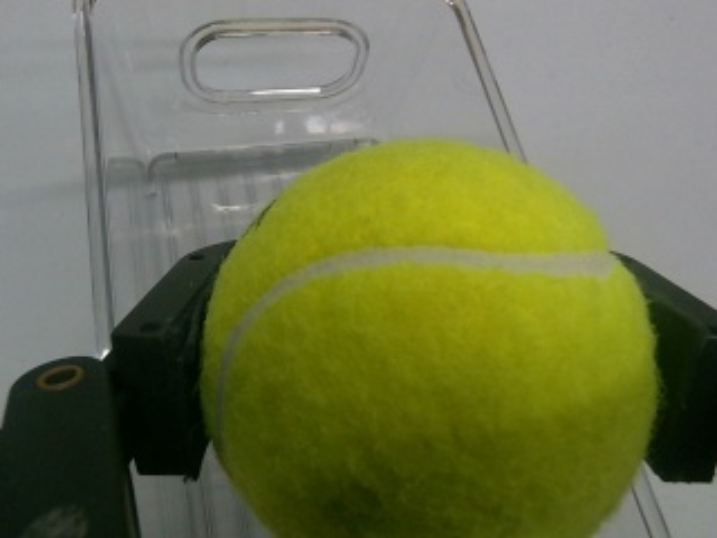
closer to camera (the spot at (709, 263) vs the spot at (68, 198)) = spot at (68, 198)
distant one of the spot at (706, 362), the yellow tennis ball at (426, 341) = spot at (706, 362)
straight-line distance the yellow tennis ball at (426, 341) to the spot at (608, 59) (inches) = 10.7
